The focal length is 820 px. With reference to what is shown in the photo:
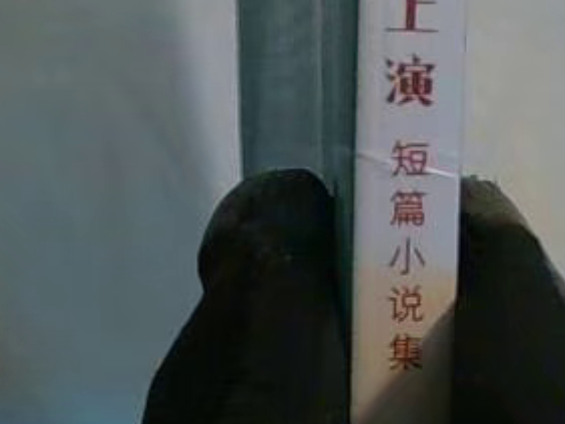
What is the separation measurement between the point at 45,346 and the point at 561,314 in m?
0.194

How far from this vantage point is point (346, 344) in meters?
0.069

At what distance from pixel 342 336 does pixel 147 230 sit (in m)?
0.202

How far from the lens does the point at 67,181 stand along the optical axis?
253 millimetres

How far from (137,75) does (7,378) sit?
0.112 m

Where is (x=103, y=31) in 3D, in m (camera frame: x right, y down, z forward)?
(-0.062, -0.063, 0.281)

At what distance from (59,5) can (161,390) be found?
0.235m

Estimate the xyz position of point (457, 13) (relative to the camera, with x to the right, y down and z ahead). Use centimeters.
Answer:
(1.5, -1.7, 7.0)

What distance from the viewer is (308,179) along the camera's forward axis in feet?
0.282

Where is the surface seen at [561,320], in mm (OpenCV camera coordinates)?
(22, 9, 65)

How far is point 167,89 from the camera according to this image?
0.290 m

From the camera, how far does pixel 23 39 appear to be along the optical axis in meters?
0.261

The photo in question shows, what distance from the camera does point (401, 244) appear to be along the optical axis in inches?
2.69

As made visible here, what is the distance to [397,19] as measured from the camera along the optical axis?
69 mm

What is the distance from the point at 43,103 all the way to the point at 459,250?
0.686ft

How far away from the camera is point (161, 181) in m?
0.275

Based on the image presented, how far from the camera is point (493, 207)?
78 mm
